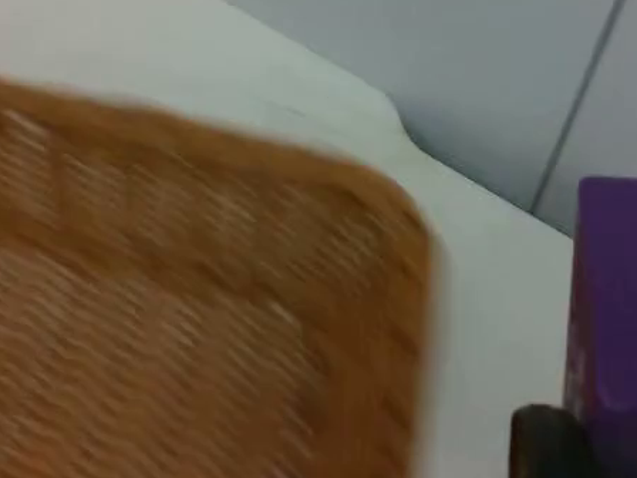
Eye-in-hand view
Of the two, the spot at pixel (357, 414) and the spot at pixel (209, 40), the one nearest the camera is the spot at pixel (357, 414).
The distance between the lens and the spot at pixel (327, 409) is 514mm.
Straight-line distance, the spot at pixel (357, 414) to the spot at pixel (259, 416): 61mm.
For the spot at pixel (138, 353) versus the spot at pixel (403, 81), the deeper object is the spot at pixel (403, 81).
Measured from the camera, the spot at pixel (259, 416) is 517mm away.
In camera coordinates, the spot at pixel (218, 353) has a depth of 538mm.
